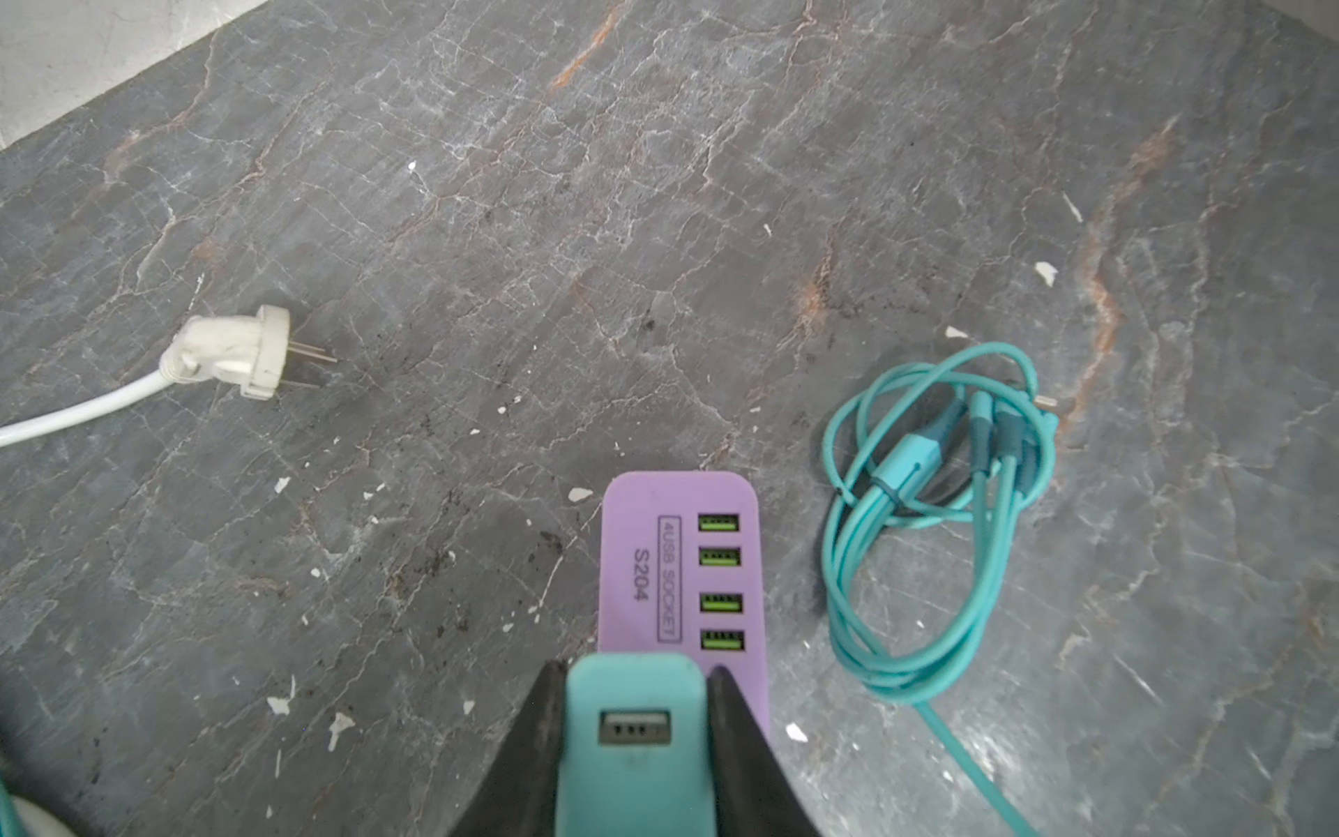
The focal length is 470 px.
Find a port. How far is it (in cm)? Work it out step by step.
Position in the image: (625, 727)
Edge pixels: (599, 728), (670, 727)
Apparent size = sqrt((670 - 599)^2 + (728 - 727)^2) = 71 px
True size: about 1.2 cm
Distance = focal length * true size / apparent size = 470 * 1.2 / 71 = 7.9 cm
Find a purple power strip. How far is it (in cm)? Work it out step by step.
Position in the image: (671, 588)
Edge pixels: (600, 602), (763, 602)
Apparent size = 763 - 600 = 163 px
True size: about 4.4 cm
Distance = focal length * true size / apparent size = 470 * 4.4 / 163 = 12.7 cm
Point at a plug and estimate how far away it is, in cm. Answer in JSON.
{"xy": [239, 350], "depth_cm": 16.8}
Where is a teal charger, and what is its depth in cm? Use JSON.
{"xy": [634, 768], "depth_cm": 7.7}
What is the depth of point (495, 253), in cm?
21.5
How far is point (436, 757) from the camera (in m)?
0.159
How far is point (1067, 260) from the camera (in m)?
0.193
